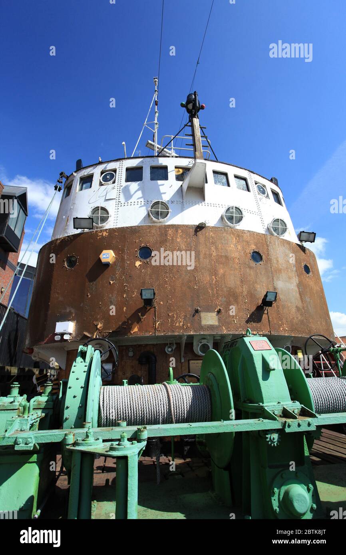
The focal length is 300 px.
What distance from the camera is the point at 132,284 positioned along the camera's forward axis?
845cm

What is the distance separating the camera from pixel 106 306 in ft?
27.3

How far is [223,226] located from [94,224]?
4.20 meters

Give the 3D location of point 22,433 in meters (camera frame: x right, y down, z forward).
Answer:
(-1.62, 1.68, 3.22)

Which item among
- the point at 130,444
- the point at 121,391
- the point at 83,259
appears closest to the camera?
the point at 130,444

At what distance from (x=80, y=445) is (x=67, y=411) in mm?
699

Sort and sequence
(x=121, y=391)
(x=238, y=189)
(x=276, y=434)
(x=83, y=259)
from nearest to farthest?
1. (x=276, y=434)
2. (x=121, y=391)
3. (x=83, y=259)
4. (x=238, y=189)

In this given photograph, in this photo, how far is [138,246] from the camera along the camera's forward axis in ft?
29.1

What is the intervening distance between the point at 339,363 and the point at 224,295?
3436mm

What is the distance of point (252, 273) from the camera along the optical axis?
9.05 meters

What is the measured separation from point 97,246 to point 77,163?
5.37m

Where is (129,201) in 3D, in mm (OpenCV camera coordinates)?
(-1470, -2557, 10031)

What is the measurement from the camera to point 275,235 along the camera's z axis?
10562 millimetres

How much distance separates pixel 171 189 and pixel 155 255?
2853 mm

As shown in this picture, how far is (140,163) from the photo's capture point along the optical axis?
35.4 feet

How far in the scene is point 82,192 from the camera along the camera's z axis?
1091 centimetres

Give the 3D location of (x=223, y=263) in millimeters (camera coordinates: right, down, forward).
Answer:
(1486, -420, 8852)

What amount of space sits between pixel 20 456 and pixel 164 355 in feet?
18.0

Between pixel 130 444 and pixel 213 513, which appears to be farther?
pixel 213 513

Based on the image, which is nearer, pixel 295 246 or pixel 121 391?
pixel 121 391

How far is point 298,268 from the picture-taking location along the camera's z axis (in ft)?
33.1

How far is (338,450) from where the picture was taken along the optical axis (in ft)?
20.9

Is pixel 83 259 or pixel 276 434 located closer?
pixel 276 434
